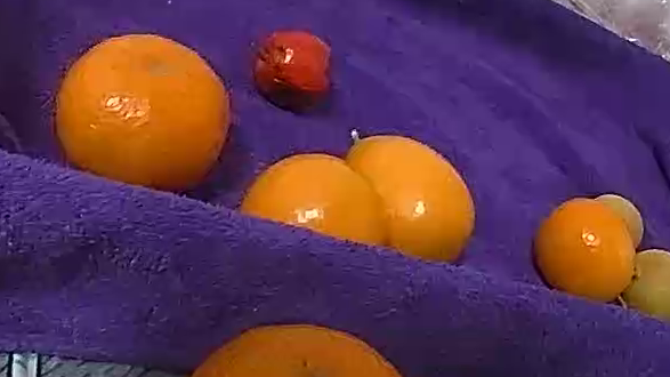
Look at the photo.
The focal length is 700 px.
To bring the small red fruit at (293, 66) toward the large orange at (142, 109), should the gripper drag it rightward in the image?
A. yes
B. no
B
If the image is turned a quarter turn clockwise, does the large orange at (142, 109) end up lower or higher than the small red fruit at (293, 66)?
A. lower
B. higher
B
